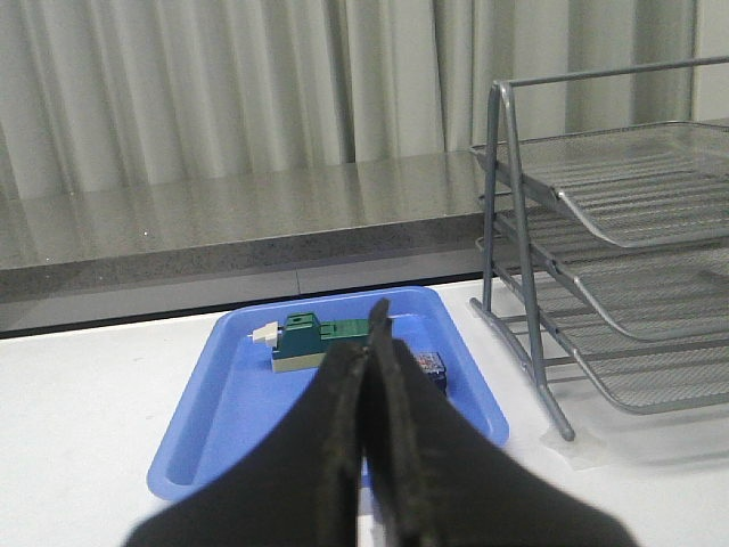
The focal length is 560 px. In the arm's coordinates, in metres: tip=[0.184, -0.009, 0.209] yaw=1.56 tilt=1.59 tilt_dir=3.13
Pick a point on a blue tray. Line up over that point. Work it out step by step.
Blue tray: pixel (234, 401)
Where the gripper would land: below the image
Offset right in the image ≈ -0.122 m
Offset up in the image ≈ 0.343 m
Image right, in the arm's axes = (cos(yaw), sin(yaw)) = (cos(1.56), sin(1.56)) = (0.011, 1.000)
Image up, in the arm's axes = (-sin(yaw), cos(yaw)) = (-1.000, 0.011)
Move = offset right × image right + offset up × image up = -0.122 × (0.011, 1.000) + 0.343 × (-1.000, 0.011) = (-0.344, -0.118) m
New position = tip + move = (0.184, -0.009) + (-0.344, -0.118) = (-0.160, -0.127) m
Length of the move = √((-0.344)² + (-0.118)²) = 0.364 m
Lined up before moving (within 0.02 m)? 0.364 ≥ 0.02, so no
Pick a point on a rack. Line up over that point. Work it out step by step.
Rack: pixel (631, 199)
Where the gripper would land: below the image
Offset right in the image ≈ 0.235 m
Offset up in the image ≈ 0.376 m
Image right, in the arm's axes = (cos(yaw), sin(yaw)) = (cos(1.56), sin(1.56)) = (0.011, 1.000)
Image up, in the arm's axes = (-sin(yaw), cos(yaw)) = (-1.000, 0.011)
Move = offset right × image right + offset up × image up = 0.235 × (0.011, 1.000) + 0.376 × (-1.000, 0.011) = (-0.373, 0.239) m
New position = tip + move = (0.184, -0.009) + (-0.373, 0.239) = (-0.189, 0.230) m
Length of the move = √((-0.373)² + 0.239²) = 0.443 m
Lined up before moving (within 0.02 m)? 0.443 ≥ 0.02, so no
